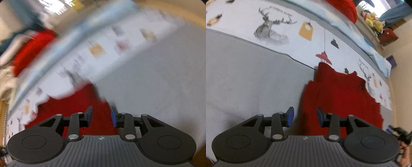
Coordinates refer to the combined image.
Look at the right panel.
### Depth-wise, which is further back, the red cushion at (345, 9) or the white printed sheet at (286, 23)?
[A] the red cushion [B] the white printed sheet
A

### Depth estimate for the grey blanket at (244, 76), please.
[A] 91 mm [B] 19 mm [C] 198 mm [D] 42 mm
C

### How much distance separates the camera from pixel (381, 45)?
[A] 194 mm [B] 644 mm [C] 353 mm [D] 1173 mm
D

